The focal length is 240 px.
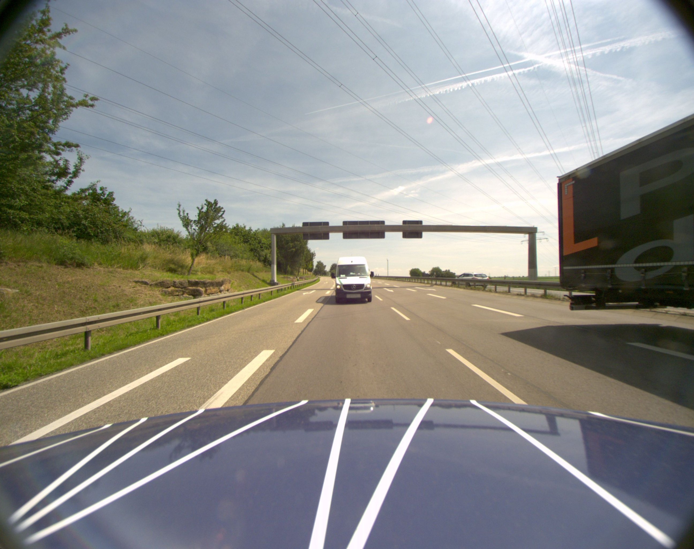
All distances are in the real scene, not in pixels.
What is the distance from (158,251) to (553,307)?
921 inches

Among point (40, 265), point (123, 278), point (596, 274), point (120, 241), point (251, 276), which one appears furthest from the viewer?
point (251, 276)

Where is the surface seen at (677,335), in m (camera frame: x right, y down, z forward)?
(7.72, 1.37, 5.72)

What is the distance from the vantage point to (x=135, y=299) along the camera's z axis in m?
10.1

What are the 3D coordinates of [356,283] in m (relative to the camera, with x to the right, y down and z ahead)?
(0.44, 0.34, 12.88)

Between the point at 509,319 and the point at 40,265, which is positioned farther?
the point at 40,265

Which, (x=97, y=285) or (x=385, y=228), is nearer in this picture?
(x=97, y=285)

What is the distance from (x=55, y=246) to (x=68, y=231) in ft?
5.81

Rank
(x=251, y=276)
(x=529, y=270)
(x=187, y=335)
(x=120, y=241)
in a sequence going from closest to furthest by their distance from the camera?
1. (x=187, y=335)
2. (x=120, y=241)
3. (x=251, y=276)
4. (x=529, y=270)

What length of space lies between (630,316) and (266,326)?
11564 mm

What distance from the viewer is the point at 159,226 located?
1974 centimetres

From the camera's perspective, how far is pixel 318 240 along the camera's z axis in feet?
90.7

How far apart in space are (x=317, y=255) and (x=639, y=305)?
48.2 m

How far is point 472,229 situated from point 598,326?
21.5 m

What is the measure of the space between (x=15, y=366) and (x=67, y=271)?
5.80m

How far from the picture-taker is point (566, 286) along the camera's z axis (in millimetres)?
6379

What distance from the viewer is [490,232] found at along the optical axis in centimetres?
2704

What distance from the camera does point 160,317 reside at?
7.35 meters

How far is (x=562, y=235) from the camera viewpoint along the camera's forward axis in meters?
6.38

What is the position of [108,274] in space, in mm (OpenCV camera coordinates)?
(-10482, -133, 10662)

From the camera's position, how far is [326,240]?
90.5 feet

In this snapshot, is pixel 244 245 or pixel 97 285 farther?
pixel 244 245

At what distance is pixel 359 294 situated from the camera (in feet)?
42.5
